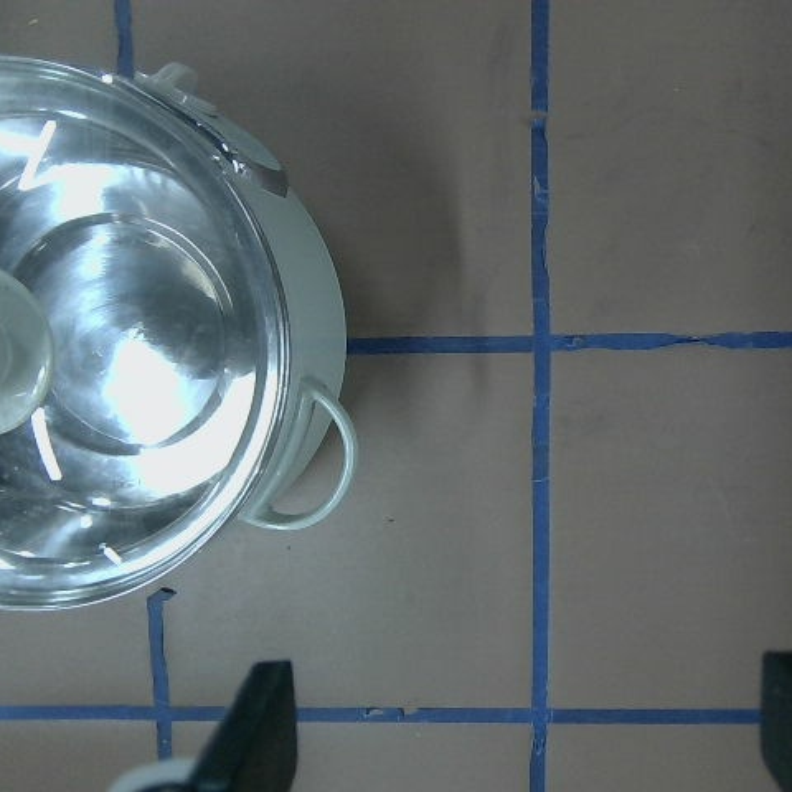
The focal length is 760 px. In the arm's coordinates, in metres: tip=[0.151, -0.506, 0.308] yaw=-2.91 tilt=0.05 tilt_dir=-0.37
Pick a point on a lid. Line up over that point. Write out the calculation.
Lid: at (78, 188)
Where the gripper would land: (507, 458)
Offset right in the image ≈ -0.218 m
Offset up in the image ≈ 0.153 m
Image right, in the arm's axes = (cos(yaw), sin(yaw)) = (cos(-2.91), sin(-2.91)) = (-0.973, -0.230)
Image up, in the arm's axes = (-sin(yaw), cos(yaw)) = (0.230, -0.973)
Move = offset right · image right + offset up · image up = -0.218 · (-0.973, -0.230) + 0.153 · (0.230, -0.973) = (0.247, -0.099) m
New position = tip + move = (0.151, -0.506) + (0.247, -0.099) = (0.398, -0.605) m
Length of the move = √(0.247² + (-0.099)²) = 0.266 m
Already lined up (within 0.02 m)? 0.266 ≥ 0.02, so no
